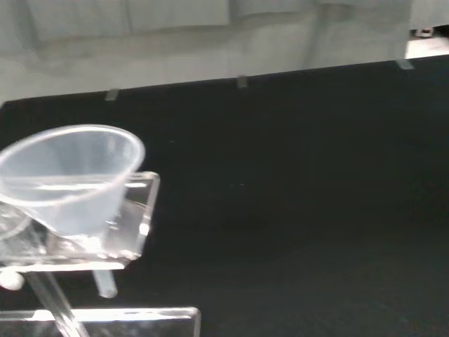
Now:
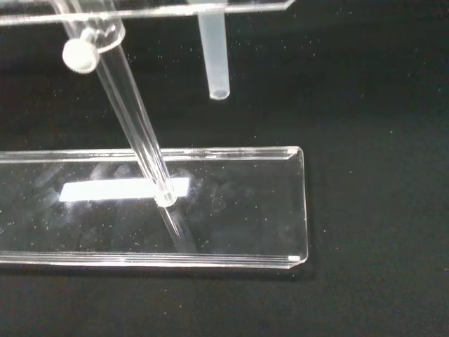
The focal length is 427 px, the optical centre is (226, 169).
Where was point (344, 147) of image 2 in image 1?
[230, 307]
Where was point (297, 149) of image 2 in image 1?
[194, 309]
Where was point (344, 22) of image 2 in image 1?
[247, 196]
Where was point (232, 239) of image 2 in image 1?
out of view
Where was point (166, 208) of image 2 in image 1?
out of view
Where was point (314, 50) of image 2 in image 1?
[222, 220]
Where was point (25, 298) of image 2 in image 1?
out of view
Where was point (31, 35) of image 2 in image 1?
hidden
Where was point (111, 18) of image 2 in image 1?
[26, 262]
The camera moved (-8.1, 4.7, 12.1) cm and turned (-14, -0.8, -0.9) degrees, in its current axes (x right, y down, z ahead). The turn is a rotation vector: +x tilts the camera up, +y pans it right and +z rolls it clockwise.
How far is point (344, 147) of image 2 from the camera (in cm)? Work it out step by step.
In image 1: (230, 307)
Lens distortion: small
Without the rotation = (230, 307) rotated by (14, 0.8, 0.9) degrees = (234, 198)
Shift in x = 234 - 344 = -110 px
Pixels from centre = 234 - 226 = 8 px
Depth = (focal length × move right - pixels from centre × move ahead) / shift = (427 × (-8.1) - 8 × 12.1) / (-110) = (-3458.7 - 96.8) / (-110) = -3555.5 / (-110) = 32.3 cm
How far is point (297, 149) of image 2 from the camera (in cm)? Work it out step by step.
In image 1: (194, 309)
Lens distortion: small
Without the rotation = (194, 309) rotated by (14, 0.8, 0.9) degrees = (200, 199)
Shift in x = 200 - 297 = -97 px
Pixels from centre = 200 - 226 = -26 px
Depth = (focal length × move right - pixels from centre × move ahead) / shift = (427 × (-8.1) - (-26) × 12.1) / (-97) = (-3458.7 - (-314.6)) / (-97) = -3144.1 / (-97) = 32.4 cm
